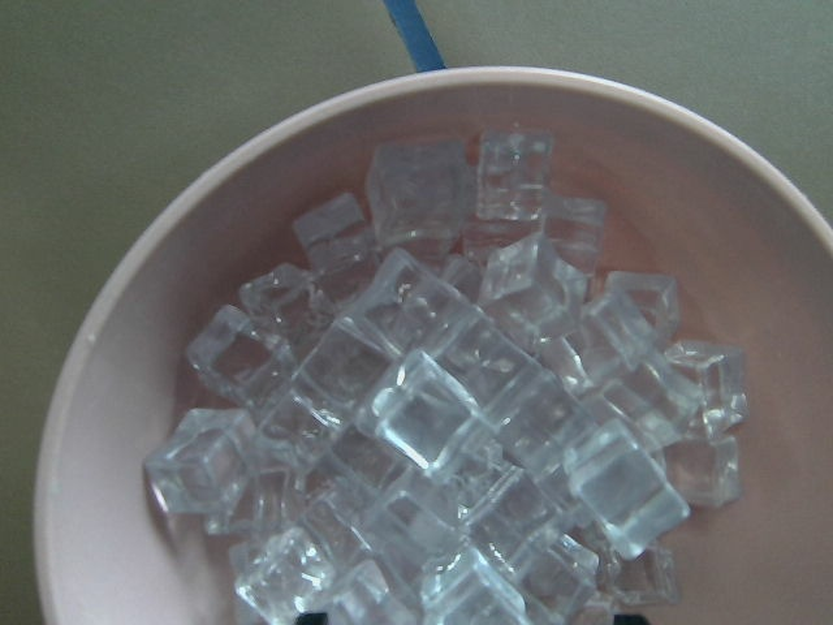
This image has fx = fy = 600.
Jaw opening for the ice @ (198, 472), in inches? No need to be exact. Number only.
1
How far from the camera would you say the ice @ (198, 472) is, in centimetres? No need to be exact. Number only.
16
